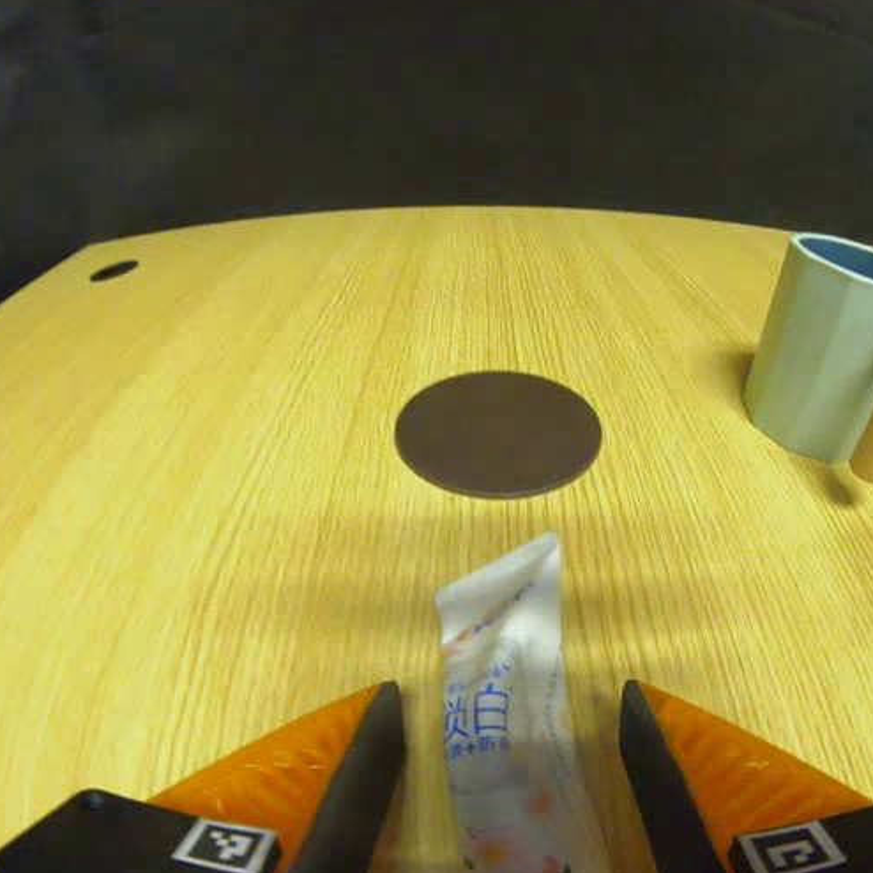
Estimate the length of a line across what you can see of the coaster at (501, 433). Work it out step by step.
Physical size ≈ 9.5 cm
Opposite edges: (394, 435), (601, 435)
Size in the image = 601 - 394 = 207 px
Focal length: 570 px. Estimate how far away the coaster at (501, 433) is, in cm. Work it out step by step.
Depth = focal length * physical size / size in the image = 570 * 9.5 / 207 = 26.2 cm
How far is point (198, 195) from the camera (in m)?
0.533
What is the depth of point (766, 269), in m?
0.487
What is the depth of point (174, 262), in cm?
46.6
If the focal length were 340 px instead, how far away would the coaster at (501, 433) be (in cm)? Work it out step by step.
Depth = focal length * physical size / size in the image = 340 * 9.5 / 207 = 15.6 cm
